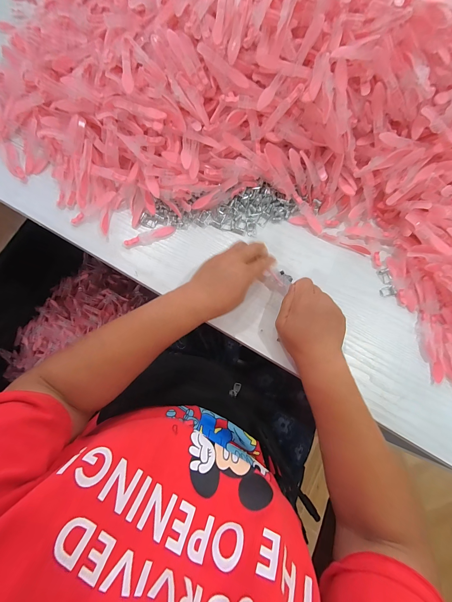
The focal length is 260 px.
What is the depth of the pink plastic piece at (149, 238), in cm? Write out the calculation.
Opposite edges: (123, 245), (175, 229)
Physical size ≈ 8.4 cm
Apparent size = √((175 − 123)² + (245 − 229)²) = 54 px
Distance = focal length × physical size / apparent size = 260 × 8.4 / 54 = 40.4 cm
